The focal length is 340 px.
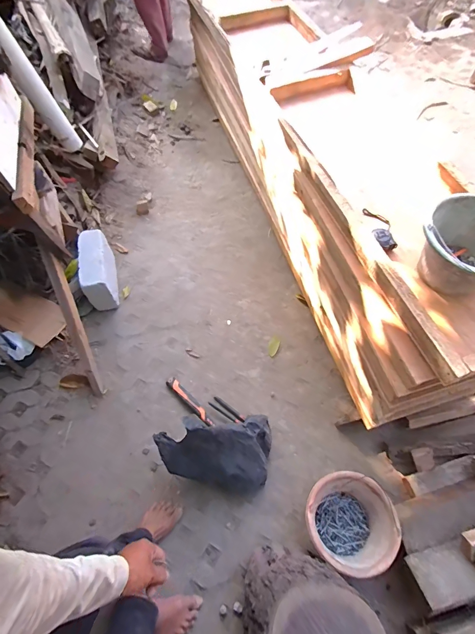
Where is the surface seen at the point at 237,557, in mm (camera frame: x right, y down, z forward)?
(1, 750, 1078)

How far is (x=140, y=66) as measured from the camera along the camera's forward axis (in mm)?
2241

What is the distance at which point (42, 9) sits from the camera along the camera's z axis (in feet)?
5.841

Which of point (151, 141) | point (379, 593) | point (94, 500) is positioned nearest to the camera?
point (379, 593)

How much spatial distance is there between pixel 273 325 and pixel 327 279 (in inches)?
14.10

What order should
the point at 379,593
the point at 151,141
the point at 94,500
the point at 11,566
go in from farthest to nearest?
the point at 151,141
the point at 94,500
the point at 379,593
the point at 11,566

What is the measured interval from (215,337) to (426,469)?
877 millimetres

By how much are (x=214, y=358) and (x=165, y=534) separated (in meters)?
0.615

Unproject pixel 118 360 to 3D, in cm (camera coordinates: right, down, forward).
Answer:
(-47.4, 17.2, 137.7)

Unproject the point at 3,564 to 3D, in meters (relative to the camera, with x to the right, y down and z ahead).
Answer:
(-0.244, 0.258, 0.360)

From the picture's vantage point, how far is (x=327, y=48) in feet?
4.672

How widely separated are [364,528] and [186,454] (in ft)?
1.988

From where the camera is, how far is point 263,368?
4.490 feet

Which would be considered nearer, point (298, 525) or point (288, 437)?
point (298, 525)

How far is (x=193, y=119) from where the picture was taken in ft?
6.831

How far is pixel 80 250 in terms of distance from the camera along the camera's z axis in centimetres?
139.3

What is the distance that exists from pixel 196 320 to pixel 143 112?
1.429 metres

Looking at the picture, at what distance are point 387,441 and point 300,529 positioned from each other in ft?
1.365

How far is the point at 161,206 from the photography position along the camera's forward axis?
1768mm

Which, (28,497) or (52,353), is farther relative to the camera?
(52,353)

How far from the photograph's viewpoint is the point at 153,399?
1311 mm

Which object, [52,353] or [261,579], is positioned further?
[52,353]

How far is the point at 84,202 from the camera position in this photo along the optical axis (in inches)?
64.35
